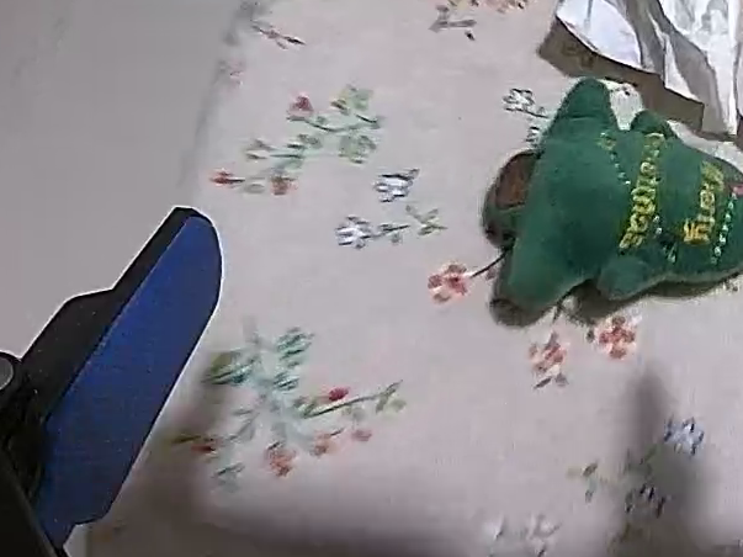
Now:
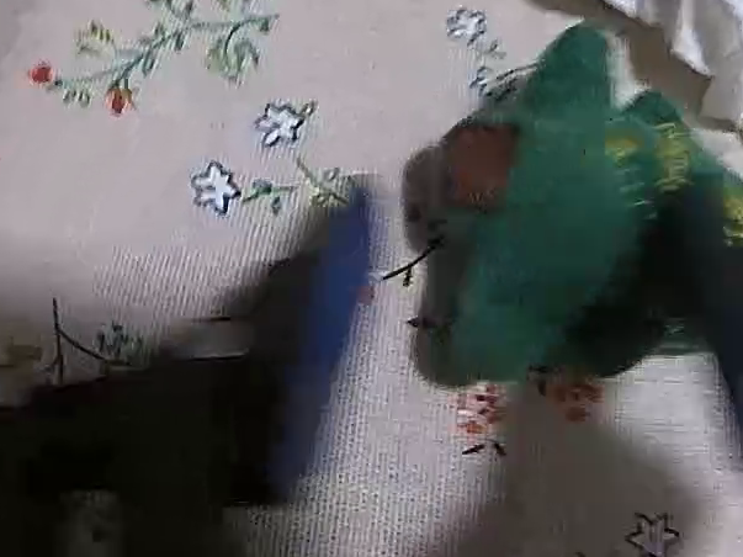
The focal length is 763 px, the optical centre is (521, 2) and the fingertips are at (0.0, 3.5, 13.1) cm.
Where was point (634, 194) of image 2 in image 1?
[622, 179]
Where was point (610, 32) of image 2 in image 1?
[621, 82]
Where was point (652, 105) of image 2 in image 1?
[644, 122]
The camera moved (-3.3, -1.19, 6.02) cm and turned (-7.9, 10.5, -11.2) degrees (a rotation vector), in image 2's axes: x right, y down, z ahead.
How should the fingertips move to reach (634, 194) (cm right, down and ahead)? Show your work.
Match in image 1: (622, 179)
Lens distortion: small
Without the rotation = (622, 179) rotated by (7.9, -10.5, 11.2) degrees = (456, 73)
Disparity in x = 456 - 634 = -178 px
Pixels from centre = 456 - 521 = -65 px
Depth = (focal length * move right - pixels from centre * move ahead) / disparity = (763 * (-3.3) - (-65) * 6.02) / (-178) = (-2517.9 - (-391.3)) / (-178) = -2126.6 / (-178) = 11.9 cm
Right of the camera = (x - centre x) * depth / focal length = (634 - 521) * 11.9 / 763 = 1.8 cm
Down from the camera = (y - centre y) * depth / focal length = (194 - 2) * 11.9 / 763 = 3.0 cm
Offset = (right, down, depth) - fingertips = (1.8, 3.0, 11.9) - (0.0, 3.5, 13.1) = (1.8, -0.5, -1.2) cm
Between the fingers? yes
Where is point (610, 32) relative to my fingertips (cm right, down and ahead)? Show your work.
Match in image 1: (621, 82)
Lens distortion: small
Without the rotation = (621, 82) rotated by (7.9, -10.5, 11.2) degrees = (474, -19)
Disparity in x = 474 - 610 = -136 px
Pixels from centre = 474 - 521 = -47 px
Depth = (focal length * move right - pixels from centre * move ahead) / disparity = (763 * (-3.3) - (-47) * 6.02) / (-136) = (-2517.9 - (-282.94)) / (-136) = -2234.96 / (-136) = 16.4 cm
Right of the camera = (x - centre x) * depth / focal length = (610 - 521) * 16.4 / 763 = 1.9 cm
Down from the camera = (y - centre y) * depth / focal length = (32 - 2) * 16.4 / 763 = 0.6 cm
Offset = (right, down, depth) - fingertips = (1.9, 0.6, 16.4) - (0.0, 3.5, 13.1) = (1.9, -2.9, 3.3) cm
Between the fingers? no
